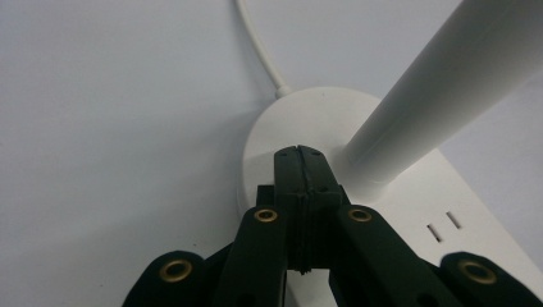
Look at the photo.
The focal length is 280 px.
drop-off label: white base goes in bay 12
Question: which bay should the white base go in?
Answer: bay 12

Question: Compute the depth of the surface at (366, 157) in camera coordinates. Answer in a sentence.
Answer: The picture puts the surface at (366, 157) at a depth of 9.8cm.

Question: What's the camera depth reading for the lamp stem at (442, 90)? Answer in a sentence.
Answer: The lamp stem at (442, 90) is at a depth of 6.7cm.

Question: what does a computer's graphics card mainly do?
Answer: it mainly handles drawing the images that show up on the screen.

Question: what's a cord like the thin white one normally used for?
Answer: it's normally used to carry electricity to a device.

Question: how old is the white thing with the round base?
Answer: can't tell from a photo

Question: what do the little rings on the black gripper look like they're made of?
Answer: they look like they're made of brass or some other gold-coloured metal.

